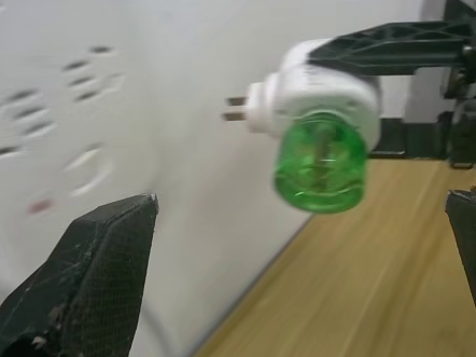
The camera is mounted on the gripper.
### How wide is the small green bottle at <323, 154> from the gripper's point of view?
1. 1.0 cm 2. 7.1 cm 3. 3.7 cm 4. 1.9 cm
3

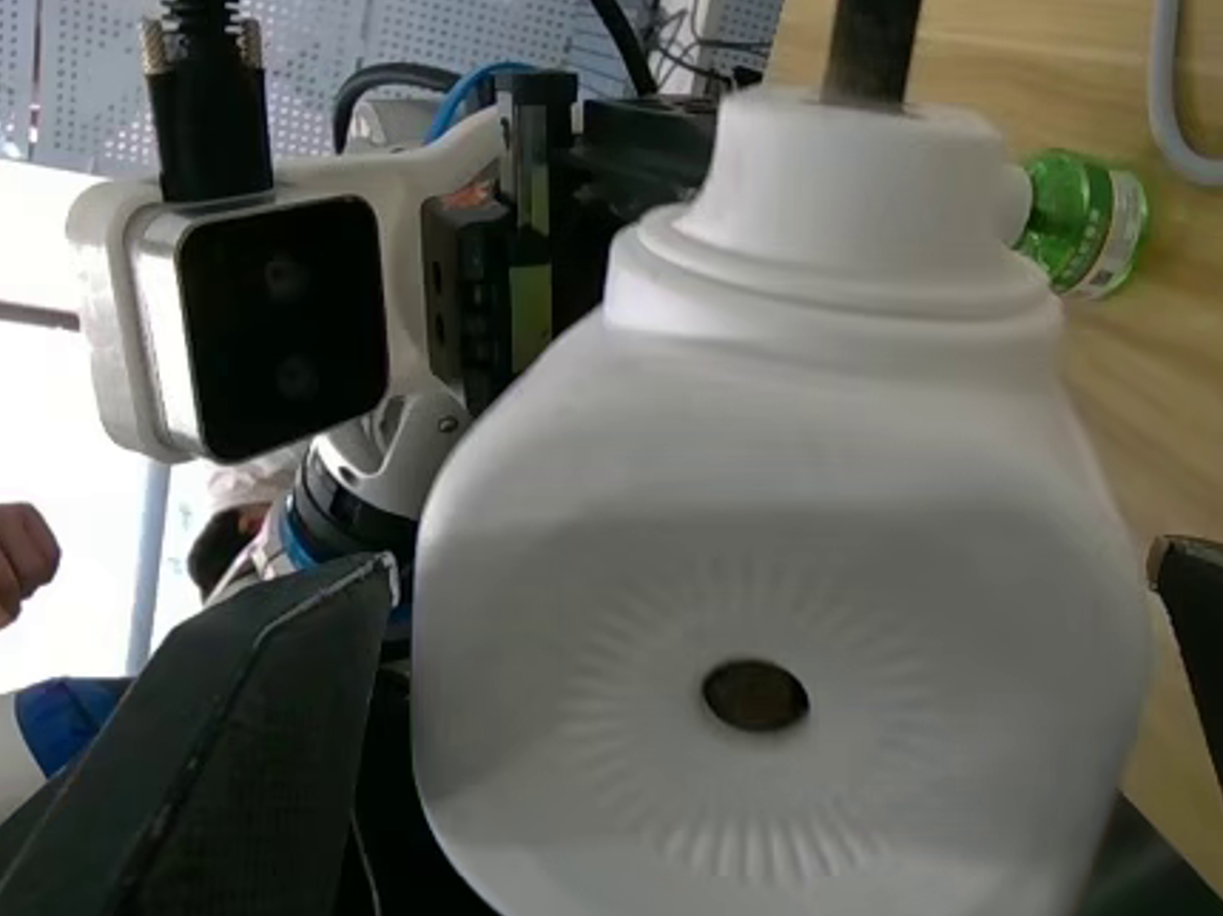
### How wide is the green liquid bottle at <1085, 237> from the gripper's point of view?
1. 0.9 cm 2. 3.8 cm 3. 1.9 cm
2

